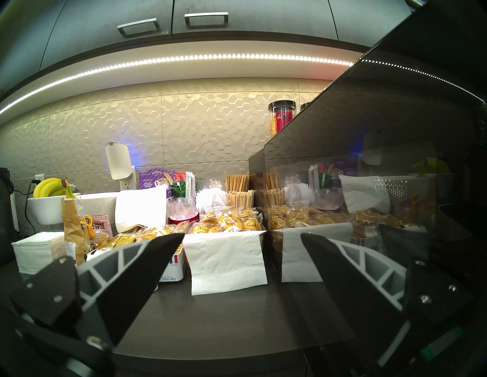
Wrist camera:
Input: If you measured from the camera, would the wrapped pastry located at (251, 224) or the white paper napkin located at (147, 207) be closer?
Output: The wrapped pastry
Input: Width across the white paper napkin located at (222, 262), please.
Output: 15.9 centimeters
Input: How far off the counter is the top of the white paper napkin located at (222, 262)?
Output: 10.7 centimeters
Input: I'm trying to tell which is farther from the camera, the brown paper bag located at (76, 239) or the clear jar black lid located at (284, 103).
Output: The clear jar black lid
